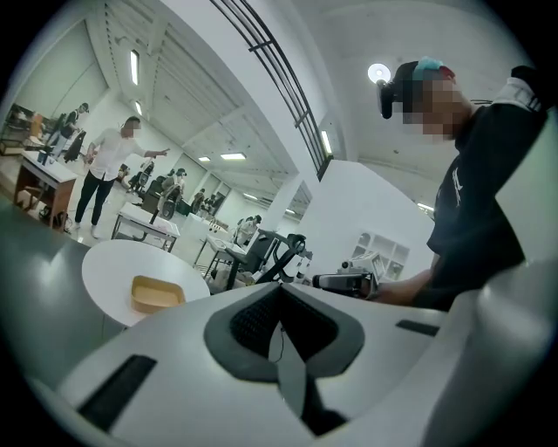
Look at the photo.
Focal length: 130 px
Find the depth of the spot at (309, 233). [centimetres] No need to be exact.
From where the picture was taken, the spot at (309, 233) is about 286 cm away.
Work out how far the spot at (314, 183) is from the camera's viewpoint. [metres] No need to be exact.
Measured from the camera, the spot at (314, 183) is 3.10 m away.
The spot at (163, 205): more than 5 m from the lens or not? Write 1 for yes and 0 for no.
0
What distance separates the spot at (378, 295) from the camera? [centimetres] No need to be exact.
Looking through the camera, the spot at (378, 295) is about 23 cm away.
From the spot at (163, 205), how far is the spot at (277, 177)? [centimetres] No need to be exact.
The segment joining the spot at (163, 205) and the spot at (277, 177) has a length of 292 cm.
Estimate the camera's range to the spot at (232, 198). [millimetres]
From where the picture was taken, the spot at (232, 198) is about 5664 mm away.
